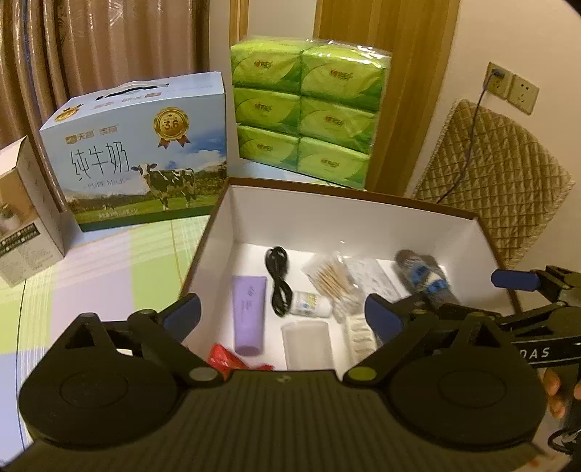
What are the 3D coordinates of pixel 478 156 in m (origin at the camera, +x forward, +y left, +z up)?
(0.597, -0.547, 0.213)

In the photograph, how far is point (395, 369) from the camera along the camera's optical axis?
0.204 ft

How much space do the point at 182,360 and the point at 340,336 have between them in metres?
0.27

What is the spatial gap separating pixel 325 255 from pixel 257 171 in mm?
237

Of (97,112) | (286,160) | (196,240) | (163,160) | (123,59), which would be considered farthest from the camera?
(123,59)

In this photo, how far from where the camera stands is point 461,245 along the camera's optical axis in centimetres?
33.5

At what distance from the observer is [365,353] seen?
9.79 inches

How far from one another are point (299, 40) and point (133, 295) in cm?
47.0

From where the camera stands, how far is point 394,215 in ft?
1.06

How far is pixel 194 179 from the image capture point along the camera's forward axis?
376 mm

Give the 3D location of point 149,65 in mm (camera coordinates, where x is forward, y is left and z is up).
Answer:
(922, 592, 733)

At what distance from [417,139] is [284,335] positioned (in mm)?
797

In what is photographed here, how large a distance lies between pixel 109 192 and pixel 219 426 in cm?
40.3

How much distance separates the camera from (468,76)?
57.2cm

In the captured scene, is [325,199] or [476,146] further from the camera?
[476,146]

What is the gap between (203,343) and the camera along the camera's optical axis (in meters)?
0.25

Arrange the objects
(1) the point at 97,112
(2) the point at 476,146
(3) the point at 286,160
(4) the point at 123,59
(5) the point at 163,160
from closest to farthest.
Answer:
(1) the point at 97,112, (5) the point at 163,160, (3) the point at 286,160, (2) the point at 476,146, (4) the point at 123,59

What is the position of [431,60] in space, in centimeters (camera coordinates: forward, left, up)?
(57.6, -42.2, 49.2)

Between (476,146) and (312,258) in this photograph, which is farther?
(476,146)

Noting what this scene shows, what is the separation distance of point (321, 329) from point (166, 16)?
4.190ft

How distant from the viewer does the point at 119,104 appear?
0.27 m

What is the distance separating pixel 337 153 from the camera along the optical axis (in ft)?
1.52

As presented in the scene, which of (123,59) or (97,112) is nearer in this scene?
(97,112)
